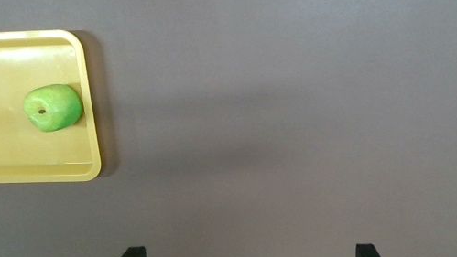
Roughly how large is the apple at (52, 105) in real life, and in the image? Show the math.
Physical size ≈ 7.3 cm
Edge pixels: (46, 86), (61, 129)
Size in the image = √((61 − 46)² + (129 − 86)²) = 46 px
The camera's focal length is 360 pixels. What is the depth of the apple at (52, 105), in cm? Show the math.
Distance from the camera = focal length × physical size / size in the image = 360 × 7.3 / 46 = 57.1 cm
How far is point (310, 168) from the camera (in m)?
0.64
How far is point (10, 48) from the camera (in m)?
0.60
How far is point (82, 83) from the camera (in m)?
0.59
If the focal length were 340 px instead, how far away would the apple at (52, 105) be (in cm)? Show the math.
Distance from the camera = focal length × physical size / size in the image = 340 × 7.3 / 46 = 54.0 cm
